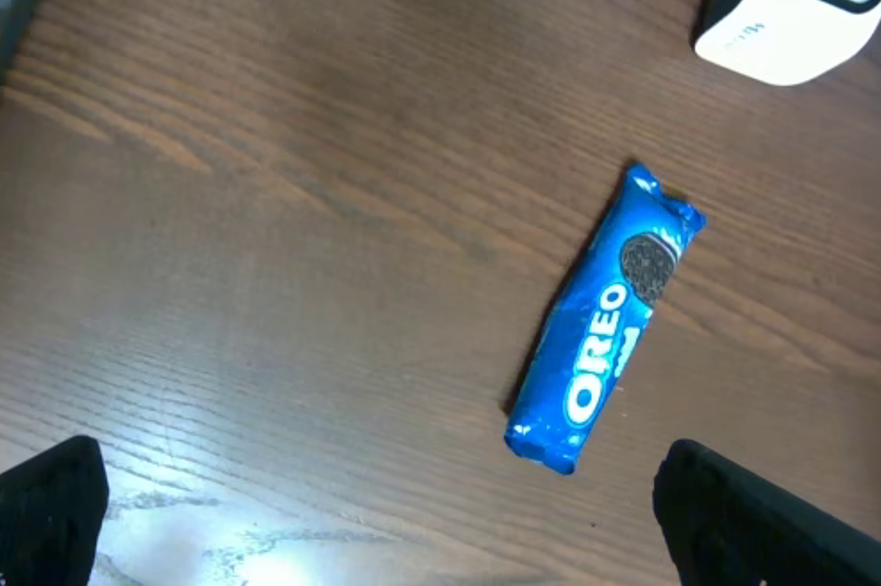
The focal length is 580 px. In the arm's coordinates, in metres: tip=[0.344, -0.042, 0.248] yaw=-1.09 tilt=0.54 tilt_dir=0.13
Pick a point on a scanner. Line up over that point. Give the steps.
Scanner: at (803, 6)
Spot straight below the gripper: (291, 341)
Offset right in the image: about 0.295 m
Offset up in the image: about 0.202 m
Image right, in the arm's axes = (cos(yaw), sin(yaw)) = (cos(-1.09), sin(-1.09)) = (0.462, -0.887)
Image up, in the arm's axes = (-sin(yaw), cos(yaw)) = (0.887, 0.462)
Move = offset right * image right + offset up * image up = 0.295 * (0.462, -0.887) + 0.202 * (0.887, 0.462) = (0.315, -0.168) m
Target = tip + move = (0.344, -0.042) + (0.315, -0.168) = (0.659, -0.210) m
Distance to move = sqrt(0.315^2 + (-0.168)^2) = 0.357 m
Lined up to begin with (within 0.02 m)? 0.357 >= 0.02, so no
